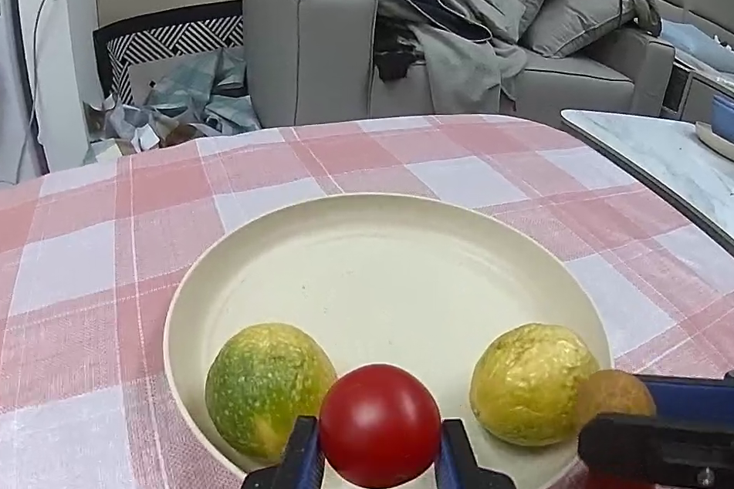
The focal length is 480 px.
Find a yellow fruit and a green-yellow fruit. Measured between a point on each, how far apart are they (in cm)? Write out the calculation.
Yellow fruit: pixel (531, 385), depth ~ 15.5 cm
Green-yellow fruit: pixel (268, 389), depth ~ 14.2 cm
Gap in the image plane ~ 8.6 cm
Depth gap = 15.5 - 14.2 = 1.3 cm
Distance = sqrt(gap in the image plane**2 + depth gap**2) = sqrt(8.6**2 + 1.3**2) = 8.7 cm
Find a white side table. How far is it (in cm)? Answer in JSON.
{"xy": [701, 188], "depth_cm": 65.5}
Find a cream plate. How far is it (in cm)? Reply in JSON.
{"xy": [392, 257], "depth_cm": 26.2}
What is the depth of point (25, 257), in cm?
25.1
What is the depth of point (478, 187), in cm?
35.0
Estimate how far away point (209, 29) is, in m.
1.36
